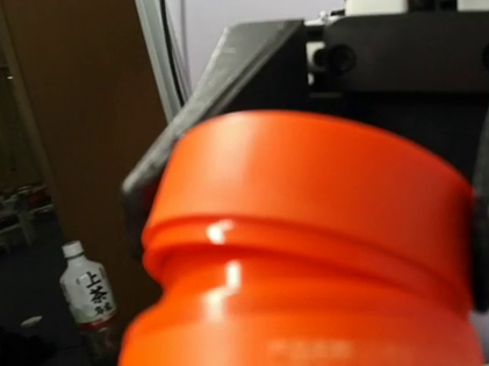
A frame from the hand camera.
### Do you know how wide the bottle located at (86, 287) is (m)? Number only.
0.073

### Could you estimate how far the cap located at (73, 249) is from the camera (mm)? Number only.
899

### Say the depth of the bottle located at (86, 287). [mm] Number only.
897

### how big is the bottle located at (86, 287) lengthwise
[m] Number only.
0.208

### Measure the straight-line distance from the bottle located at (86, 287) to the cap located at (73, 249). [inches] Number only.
2.5

